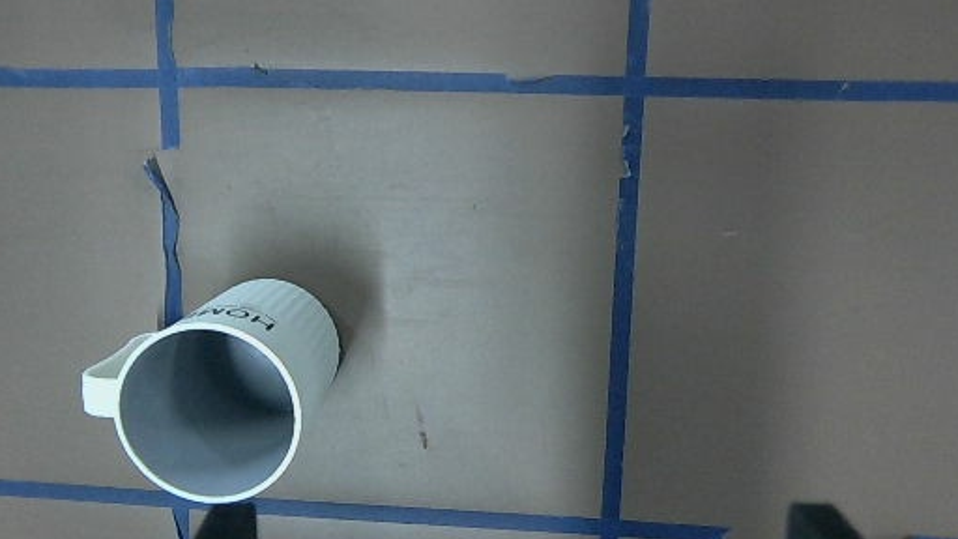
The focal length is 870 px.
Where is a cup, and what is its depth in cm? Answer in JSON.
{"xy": [212, 395], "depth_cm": 46.0}
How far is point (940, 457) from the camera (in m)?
0.45
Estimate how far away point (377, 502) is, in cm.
48.5
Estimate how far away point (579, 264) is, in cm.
45.3
